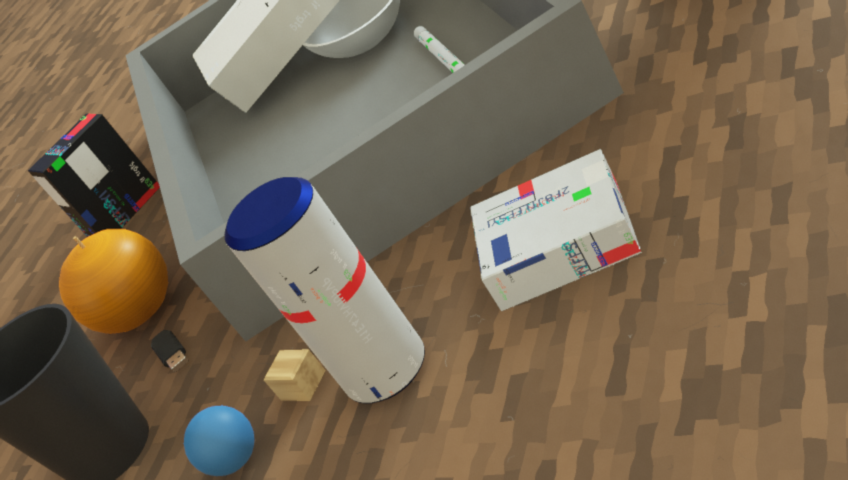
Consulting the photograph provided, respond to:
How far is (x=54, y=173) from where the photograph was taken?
0.886 metres

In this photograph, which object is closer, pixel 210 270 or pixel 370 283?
pixel 370 283

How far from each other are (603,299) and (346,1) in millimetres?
498

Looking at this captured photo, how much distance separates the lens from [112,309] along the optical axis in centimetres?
76.4

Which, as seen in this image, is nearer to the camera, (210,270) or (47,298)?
(210,270)

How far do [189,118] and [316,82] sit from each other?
0.485ft

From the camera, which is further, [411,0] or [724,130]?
[411,0]

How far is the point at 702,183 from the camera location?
625mm

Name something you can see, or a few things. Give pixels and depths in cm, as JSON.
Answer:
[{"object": "box", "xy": [95, 176], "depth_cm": 91.2}, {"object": "bowl", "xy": [350, 21], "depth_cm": 99.2}]

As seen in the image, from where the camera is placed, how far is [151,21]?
129.4 centimetres

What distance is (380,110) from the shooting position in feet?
2.830

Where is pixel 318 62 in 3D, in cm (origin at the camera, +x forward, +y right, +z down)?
(98.2, -9.4, -15.9)

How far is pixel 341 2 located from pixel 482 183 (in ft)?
1.115

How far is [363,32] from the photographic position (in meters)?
0.914

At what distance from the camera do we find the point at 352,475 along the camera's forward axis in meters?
0.588

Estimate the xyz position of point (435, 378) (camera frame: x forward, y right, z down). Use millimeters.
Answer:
(613, 6, 77)

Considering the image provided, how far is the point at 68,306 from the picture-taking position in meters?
0.774

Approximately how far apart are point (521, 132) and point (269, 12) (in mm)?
305
